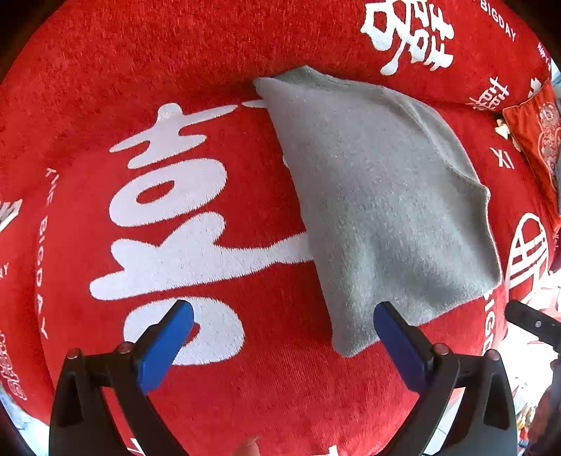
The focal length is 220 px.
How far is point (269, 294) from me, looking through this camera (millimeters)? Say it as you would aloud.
one hundred seventy-two millimetres
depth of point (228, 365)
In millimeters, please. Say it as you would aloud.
one hundred fifty-four millimetres
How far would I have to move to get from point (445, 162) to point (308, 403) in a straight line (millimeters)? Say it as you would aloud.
two hundred seventy-six millimetres
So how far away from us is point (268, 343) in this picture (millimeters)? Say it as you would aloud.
one hundred sixty-two millimetres
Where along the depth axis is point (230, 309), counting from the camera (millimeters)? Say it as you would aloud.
one hundred sixty-seven millimetres
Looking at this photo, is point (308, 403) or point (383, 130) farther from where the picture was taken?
point (383, 130)
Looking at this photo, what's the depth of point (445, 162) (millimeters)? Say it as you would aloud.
one hundred seventy-six millimetres
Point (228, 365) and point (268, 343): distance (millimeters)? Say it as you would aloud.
forty millimetres
